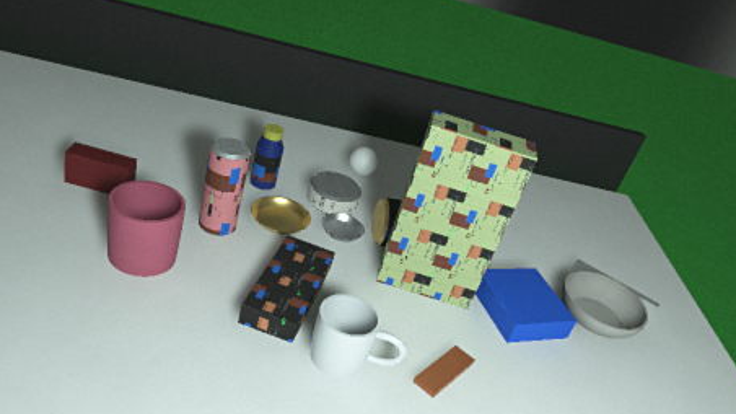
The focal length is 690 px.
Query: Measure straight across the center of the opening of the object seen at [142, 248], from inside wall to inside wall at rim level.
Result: around 80 mm
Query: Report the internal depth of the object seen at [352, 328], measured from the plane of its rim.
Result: around 69 mm
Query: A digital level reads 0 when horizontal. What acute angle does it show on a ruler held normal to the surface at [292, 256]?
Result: around 90°
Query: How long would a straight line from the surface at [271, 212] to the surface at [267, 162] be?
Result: around 83 mm
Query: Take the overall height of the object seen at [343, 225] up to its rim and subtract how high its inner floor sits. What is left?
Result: around 9 mm
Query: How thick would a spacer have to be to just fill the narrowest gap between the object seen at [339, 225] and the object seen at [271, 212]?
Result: around 18 mm
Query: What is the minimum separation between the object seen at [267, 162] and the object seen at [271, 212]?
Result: around 39 mm
